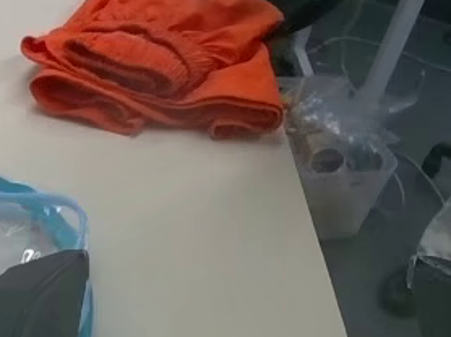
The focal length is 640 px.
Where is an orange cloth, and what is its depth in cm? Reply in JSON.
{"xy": [154, 52], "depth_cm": 45.0}
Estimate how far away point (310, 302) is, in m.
0.342
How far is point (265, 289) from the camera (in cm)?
34.2
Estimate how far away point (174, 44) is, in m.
0.463
